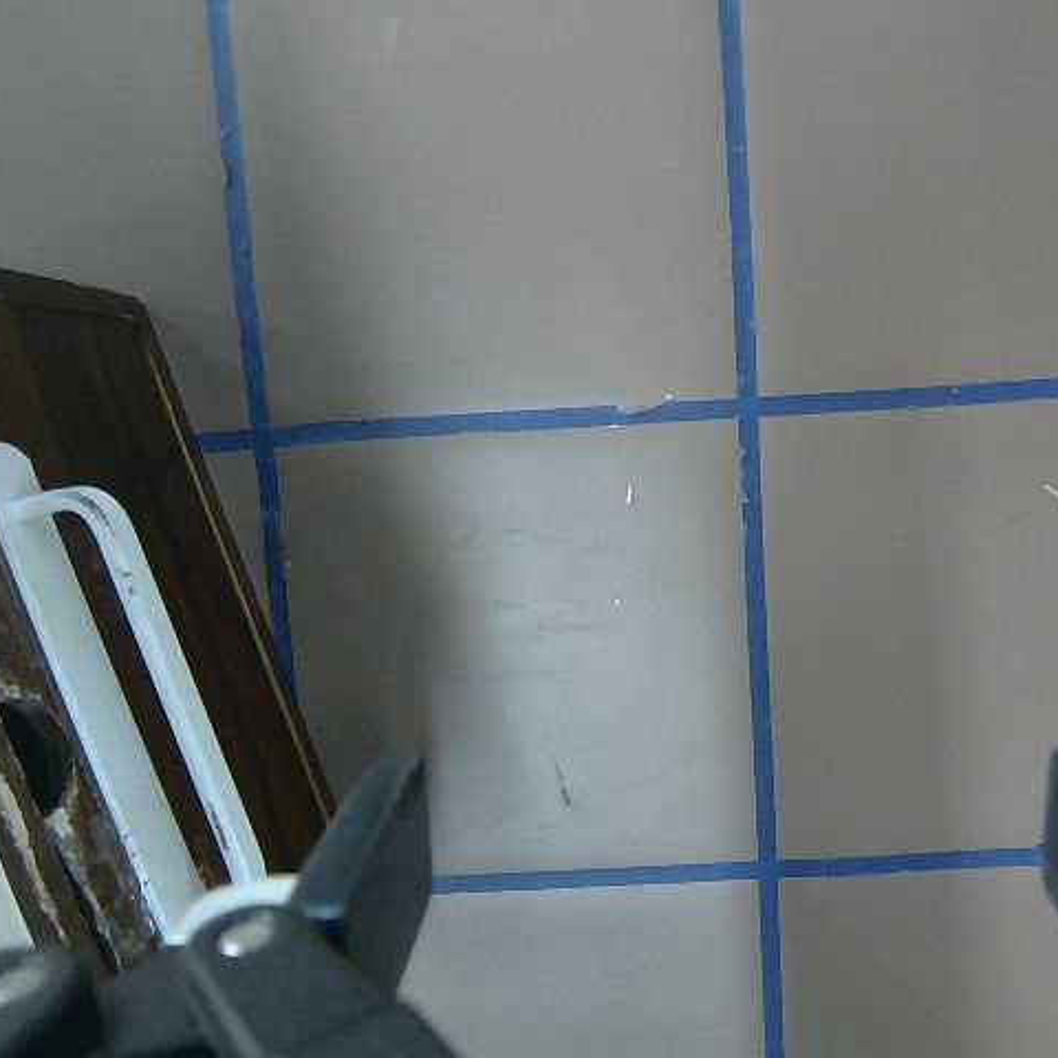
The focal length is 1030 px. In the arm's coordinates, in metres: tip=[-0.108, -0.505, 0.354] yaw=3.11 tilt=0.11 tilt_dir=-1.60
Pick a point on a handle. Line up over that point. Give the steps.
Handle: at (18, 508)
Going straight down, the gripper lands at: (703, 532)
Offset right in the image ≈ -0.228 m
Offset up in the image ≈ 0.030 m
Image right, in the arm's axes = (cos(yaw), sin(yaw)) = (cos(3.11), sin(3.11)) = (-1.000, 0.032)
Image up, in the arm's axes = (-sin(yaw), cos(yaw)) = (-0.032, -1.000)
Move = offset right × image right + offset up × image up = -0.228 × (-1.000, 0.032) + 0.030 × (-0.032, -1.000) = (0.227, -0.037) m
New position = tip + move = (-0.108, -0.505) + (0.227, -0.037) = (0.119, -0.542) m
Length of the move = √(0.227² + (-0.037)²) = 0.230 m
Already lined up (within 0.02 m)? 0.230 ≥ 0.02, so no
